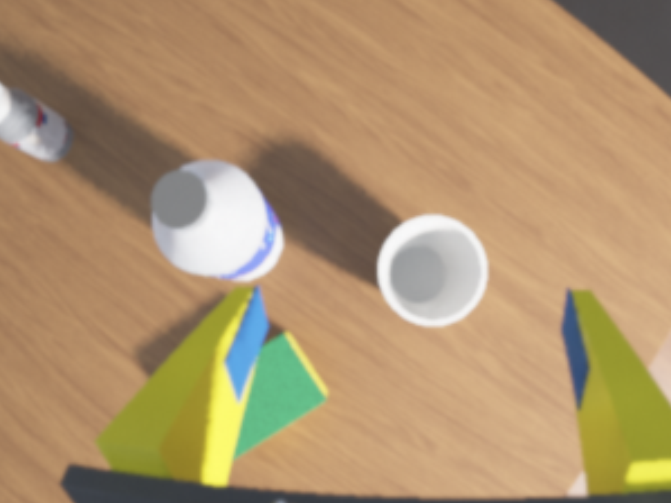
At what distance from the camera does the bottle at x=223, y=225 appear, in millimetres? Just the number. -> 325
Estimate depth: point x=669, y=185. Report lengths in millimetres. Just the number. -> 511
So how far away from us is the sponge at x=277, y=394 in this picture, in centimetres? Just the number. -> 45.7
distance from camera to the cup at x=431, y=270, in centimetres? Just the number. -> 49.9
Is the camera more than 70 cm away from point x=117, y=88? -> nope
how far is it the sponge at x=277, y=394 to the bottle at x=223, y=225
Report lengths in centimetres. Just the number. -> 18.4
